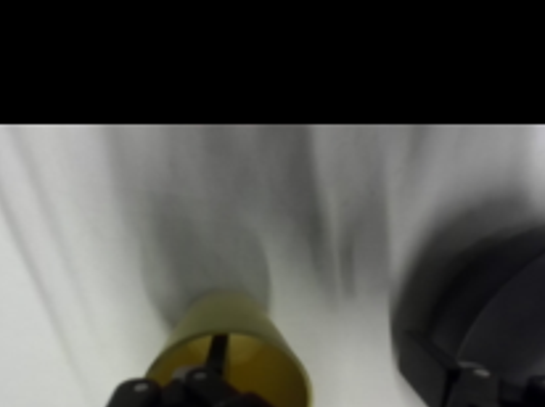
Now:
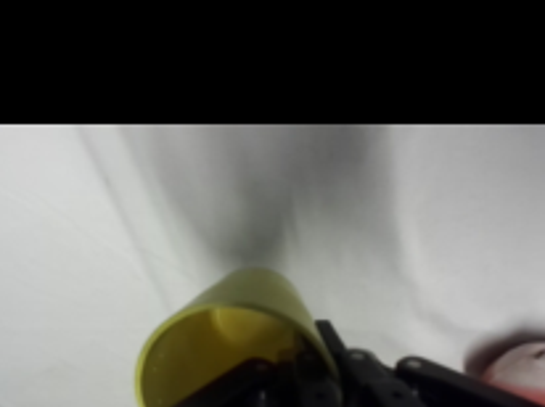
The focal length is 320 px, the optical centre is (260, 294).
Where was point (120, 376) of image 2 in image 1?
out of view
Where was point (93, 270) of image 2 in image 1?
out of view
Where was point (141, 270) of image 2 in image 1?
out of view
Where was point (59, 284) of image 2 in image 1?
out of view
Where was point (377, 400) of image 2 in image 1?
on the gripper
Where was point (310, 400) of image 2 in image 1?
on the gripper
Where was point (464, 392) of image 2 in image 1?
on the gripper
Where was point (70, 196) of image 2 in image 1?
out of view
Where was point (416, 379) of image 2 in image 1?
on the gripper
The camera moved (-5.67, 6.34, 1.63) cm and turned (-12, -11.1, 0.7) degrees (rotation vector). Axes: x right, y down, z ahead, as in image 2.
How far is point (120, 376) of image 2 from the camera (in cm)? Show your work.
Same point in image 1: out of view, so can't triangulate
Depth by eye: about 33.4 cm
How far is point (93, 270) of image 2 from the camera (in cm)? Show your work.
Same point in image 1: out of view, so can't triangulate
Depth by eye: about 26.9 cm
